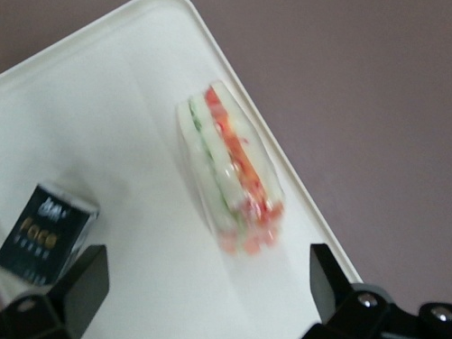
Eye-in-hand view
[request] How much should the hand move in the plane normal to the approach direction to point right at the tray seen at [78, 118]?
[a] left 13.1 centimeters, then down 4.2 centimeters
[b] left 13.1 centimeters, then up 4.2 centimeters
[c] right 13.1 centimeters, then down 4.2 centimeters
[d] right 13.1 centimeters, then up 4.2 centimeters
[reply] [b] left 13.1 centimeters, then up 4.2 centimeters
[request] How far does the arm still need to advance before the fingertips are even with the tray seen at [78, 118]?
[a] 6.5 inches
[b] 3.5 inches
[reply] [a] 6.5 inches
